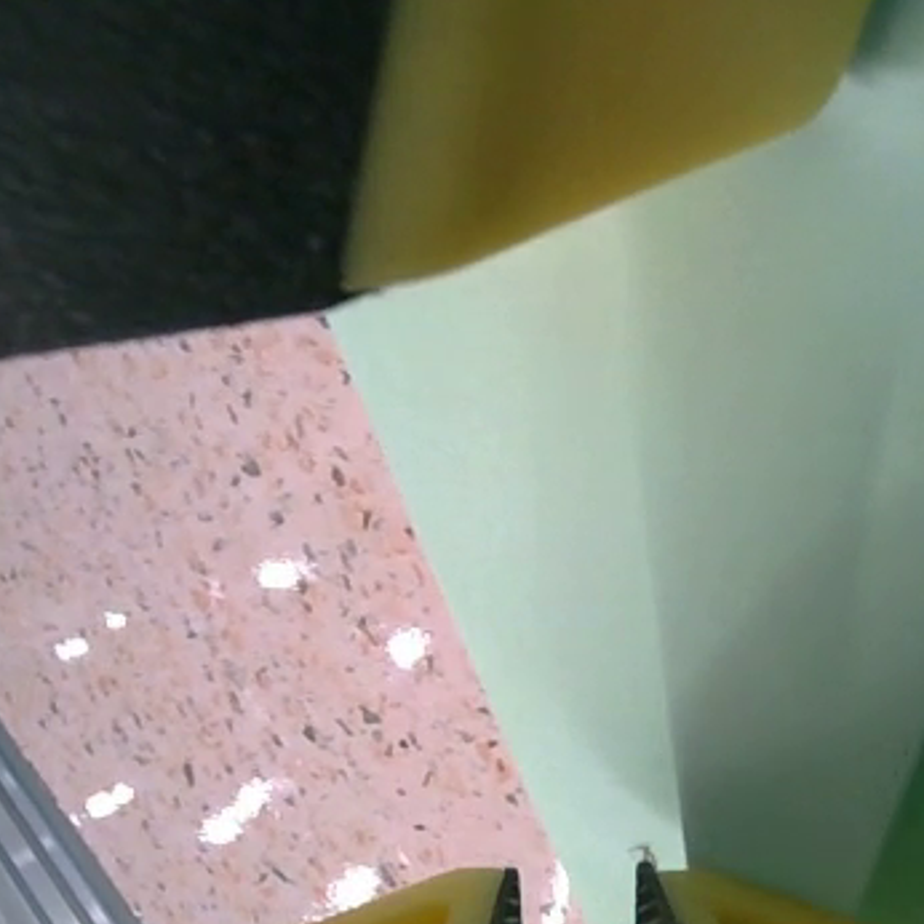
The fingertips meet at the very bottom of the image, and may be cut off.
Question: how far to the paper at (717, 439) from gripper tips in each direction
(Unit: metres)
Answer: right: 0.011, then up: 0.040, then forward: 0.015

